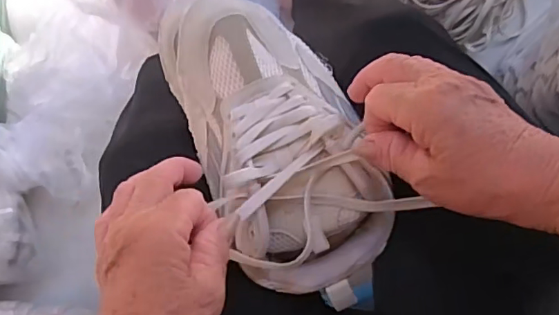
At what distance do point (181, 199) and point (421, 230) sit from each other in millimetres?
189

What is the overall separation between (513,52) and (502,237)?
0.46m

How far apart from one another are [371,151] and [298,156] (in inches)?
2.25

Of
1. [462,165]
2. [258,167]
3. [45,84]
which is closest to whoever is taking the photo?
[462,165]

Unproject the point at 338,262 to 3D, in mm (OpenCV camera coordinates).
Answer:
(40, 71, 353)

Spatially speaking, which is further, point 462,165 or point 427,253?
point 427,253

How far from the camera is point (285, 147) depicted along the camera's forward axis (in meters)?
0.34

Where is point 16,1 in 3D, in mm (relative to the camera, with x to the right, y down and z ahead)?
(-437, -260, 850)

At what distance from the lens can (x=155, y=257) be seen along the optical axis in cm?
26.0

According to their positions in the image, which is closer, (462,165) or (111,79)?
(462,165)

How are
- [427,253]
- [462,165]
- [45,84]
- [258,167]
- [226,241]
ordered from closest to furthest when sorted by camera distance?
1. [462,165]
2. [226,241]
3. [258,167]
4. [427,253]
5. [45,84]

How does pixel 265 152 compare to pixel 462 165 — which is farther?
pixel 265 152

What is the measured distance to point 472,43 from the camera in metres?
0.71

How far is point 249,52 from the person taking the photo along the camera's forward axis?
35.2 centimetres

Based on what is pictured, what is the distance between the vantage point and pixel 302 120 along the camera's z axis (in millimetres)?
341

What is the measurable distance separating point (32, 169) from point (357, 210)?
1.900ft

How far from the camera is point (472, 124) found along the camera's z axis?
0.25 meters

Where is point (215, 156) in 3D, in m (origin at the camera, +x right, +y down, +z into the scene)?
(-0.046, -0.001, 0.373)

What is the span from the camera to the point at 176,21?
1.236 feet

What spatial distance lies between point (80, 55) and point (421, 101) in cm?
50.8

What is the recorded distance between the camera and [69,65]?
0.63 meters

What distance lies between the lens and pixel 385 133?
295mm

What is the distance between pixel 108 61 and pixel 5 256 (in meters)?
0.31
